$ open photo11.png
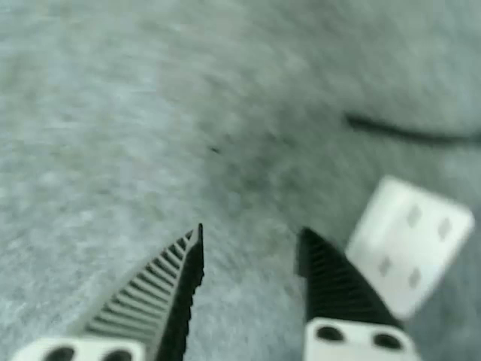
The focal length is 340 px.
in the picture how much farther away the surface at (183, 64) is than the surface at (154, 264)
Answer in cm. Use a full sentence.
Relative to the surface at (154, 264), the surface at (183, 64) is further back by 4.3 centimeters.
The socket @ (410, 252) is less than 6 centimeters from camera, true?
No
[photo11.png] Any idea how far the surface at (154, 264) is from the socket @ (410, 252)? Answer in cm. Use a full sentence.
The 3D distance between the surface at (154, 264) and the socket @ (410, 252) comes to 10.7 centimeters.
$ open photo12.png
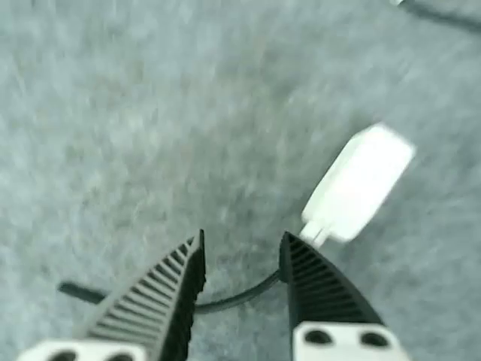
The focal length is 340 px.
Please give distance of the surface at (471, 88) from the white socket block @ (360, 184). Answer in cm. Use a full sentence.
The surface at (471, 88) and the white socket block @ (360, 184) are 8.7 centimeters apart.
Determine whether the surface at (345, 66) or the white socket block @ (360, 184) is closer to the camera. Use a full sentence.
Of the surface at (345, 66) and the white socket block @ (360, 184), the lower depth value goes to the white socket block @ (360, 184).
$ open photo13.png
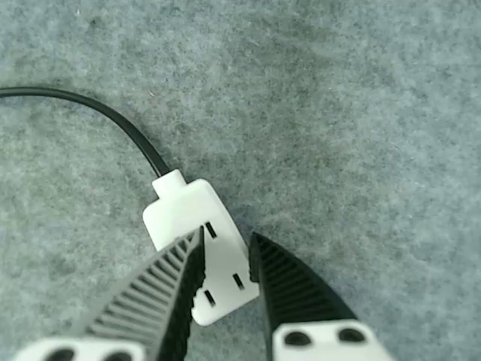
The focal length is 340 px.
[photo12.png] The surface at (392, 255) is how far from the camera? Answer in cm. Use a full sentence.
The estimated depth of the surface at (392, 255) from the camera is 16.0 centimeters.
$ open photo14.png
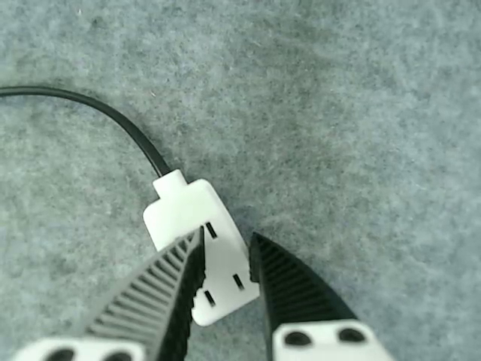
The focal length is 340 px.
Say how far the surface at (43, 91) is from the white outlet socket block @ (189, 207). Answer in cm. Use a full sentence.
Measured point to point, the surface at (43, 91) and the white outlet socket block @ (189, 207) are 6.9 centimeters apart.
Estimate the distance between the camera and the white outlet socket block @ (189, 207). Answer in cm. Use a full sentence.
From where the picture was taken, the white outlet socket block @ (189, 207) is about 13.0 centimeters away.
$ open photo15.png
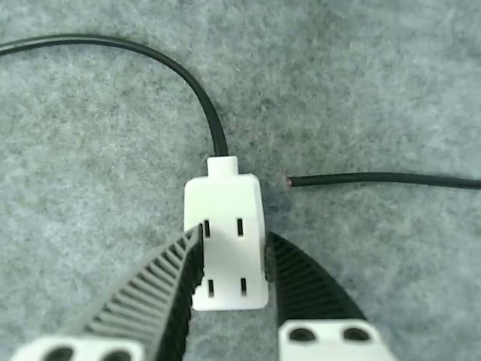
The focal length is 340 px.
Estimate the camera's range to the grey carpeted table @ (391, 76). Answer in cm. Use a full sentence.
Looking through the camera, the grey carpeted table @ (391, 76) is about 14.4 centimeters away.
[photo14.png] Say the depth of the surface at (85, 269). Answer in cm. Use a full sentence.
Looking through the camera, the surface at (85, 269) is about 13.4 centimeters away.
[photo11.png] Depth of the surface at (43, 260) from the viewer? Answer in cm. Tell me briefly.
The scene depth at the surface at (43, 260) is 15.5 centimeters.
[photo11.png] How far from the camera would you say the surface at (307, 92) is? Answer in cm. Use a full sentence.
Measured from the camera, the surface at (307, 92) is 14.4 centimeters away.
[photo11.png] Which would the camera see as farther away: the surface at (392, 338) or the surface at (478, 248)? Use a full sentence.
Of the surface at (392, 338) and the surface at (478, 248), the one with the larger depth is the surface at (478, 248).
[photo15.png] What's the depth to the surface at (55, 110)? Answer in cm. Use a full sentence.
The distance from the camera to the surface at (55, 110) is 13.1 centimeters.
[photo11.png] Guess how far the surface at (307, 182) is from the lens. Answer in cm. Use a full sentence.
The image puts the surface at (307, 182) at a depth of 14.6 centimeters.
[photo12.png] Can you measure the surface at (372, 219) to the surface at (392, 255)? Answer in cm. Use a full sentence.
The distance of the surface at (372, 219) from the surface at (392, 255) is about 1.9 centimeters.
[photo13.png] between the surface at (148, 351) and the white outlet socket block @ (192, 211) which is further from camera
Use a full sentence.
Out of the surface at (148, 351) and the white outlet socket block @ (192, 211), the one further from the camera is the white outlet socket block @ (192, 211).
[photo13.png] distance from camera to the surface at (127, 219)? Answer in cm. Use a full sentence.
In camera coordinates, the surface at (127, 219) has a depth of 13.6 centimeters.
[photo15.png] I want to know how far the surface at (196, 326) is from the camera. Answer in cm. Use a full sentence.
The range from the camera to the surface at (196, 326) is 14.3 centimeters.
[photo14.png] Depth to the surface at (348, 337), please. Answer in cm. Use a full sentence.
The camera is separated from the surface at (348, 337) by 7.5 centimeters.
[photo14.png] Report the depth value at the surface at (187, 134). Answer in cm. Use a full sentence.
The image puts the surface at (187, 134) at a depth of 13.9 centimeters.
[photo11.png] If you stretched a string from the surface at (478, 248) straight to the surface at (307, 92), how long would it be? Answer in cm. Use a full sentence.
A string stretched from the surface at (478, 248) to the surface at (307, 92) would measure 9.9 centimeters.
